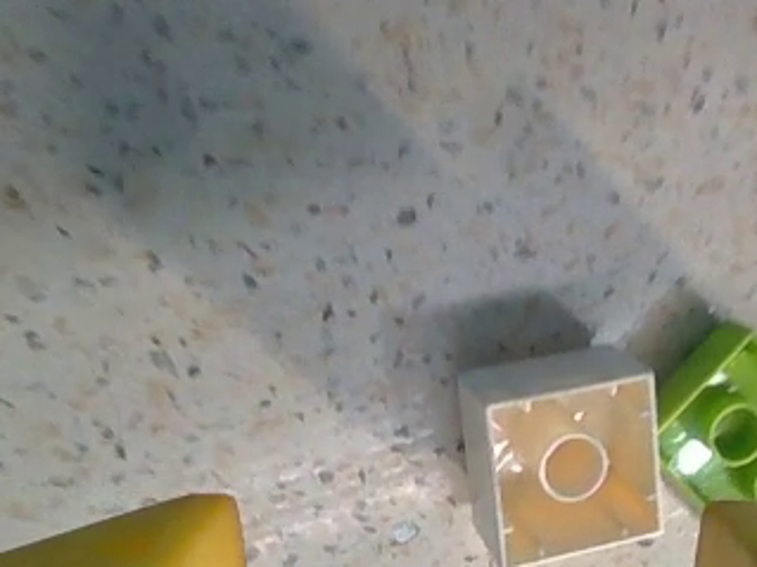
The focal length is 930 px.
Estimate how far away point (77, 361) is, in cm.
16.2
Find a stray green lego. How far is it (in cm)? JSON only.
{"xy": [743, 435], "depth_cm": 18.6}
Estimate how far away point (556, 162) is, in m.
0.179
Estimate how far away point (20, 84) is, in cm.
15.3
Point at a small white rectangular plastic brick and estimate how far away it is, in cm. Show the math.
Position in the image: (563, 470)
Edge pixels: (549, 357), (581, 551)
Size in the image = sqrt((581 - 549)**2 + (551 - 357)**2) = 197 px
Actual size ~ 3.5 cm
Distance = focal length * actual size / size in the image = 930 * 3.5 / 197 = 16.5 cm
